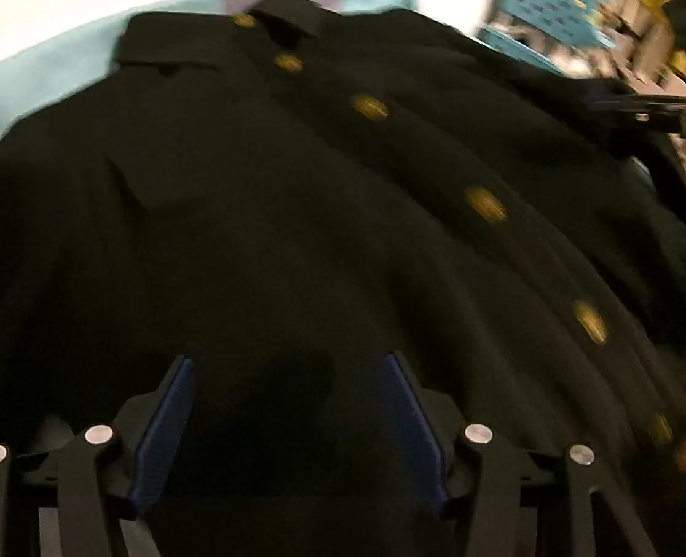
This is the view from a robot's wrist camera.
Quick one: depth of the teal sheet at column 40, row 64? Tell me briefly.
Roughly 7.4in.
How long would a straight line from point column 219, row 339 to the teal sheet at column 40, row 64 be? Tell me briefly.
Around 10.6in.
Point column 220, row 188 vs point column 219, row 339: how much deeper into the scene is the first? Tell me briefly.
1.4in, approximately.
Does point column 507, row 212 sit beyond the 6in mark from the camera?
yep
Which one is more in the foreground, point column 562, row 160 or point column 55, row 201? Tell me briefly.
Point column 55, row 201, it seems.
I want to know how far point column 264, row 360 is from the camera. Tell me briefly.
Looks like 5.5in.
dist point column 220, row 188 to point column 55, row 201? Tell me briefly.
Approximately 3.6in.
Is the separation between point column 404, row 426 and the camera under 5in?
yep
